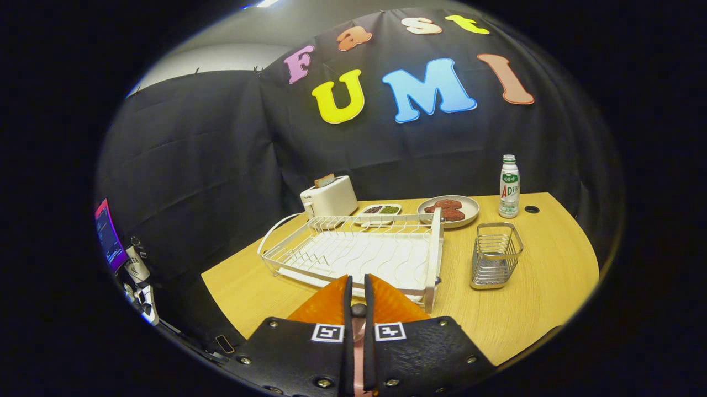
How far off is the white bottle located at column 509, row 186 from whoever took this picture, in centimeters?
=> roughly 35.1 centimeters
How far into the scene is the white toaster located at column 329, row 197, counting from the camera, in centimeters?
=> roughly 61.2 centimeters
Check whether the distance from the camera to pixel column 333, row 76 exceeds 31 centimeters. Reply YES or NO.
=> YES
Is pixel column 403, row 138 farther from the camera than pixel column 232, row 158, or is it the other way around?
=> pixel column 232, row 158
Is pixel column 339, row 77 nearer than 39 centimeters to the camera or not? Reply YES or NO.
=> NO
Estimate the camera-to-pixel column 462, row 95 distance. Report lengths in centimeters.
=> roughly 46.6 centimeters
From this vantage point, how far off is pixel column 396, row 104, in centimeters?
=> roughly 62.1 centimeters
